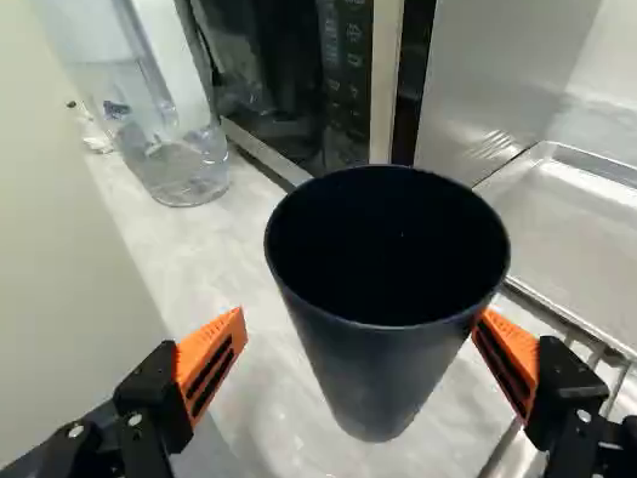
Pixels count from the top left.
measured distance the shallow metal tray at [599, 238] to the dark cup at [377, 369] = 38.5 centimeters
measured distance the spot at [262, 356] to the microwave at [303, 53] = 26.5 centimeters
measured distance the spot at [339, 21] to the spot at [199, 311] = 28.3 centimeters
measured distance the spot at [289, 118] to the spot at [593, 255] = 37.7 centimeters
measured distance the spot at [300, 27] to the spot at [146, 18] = 11.4 centimeters
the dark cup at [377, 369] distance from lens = 10.2 centimeters
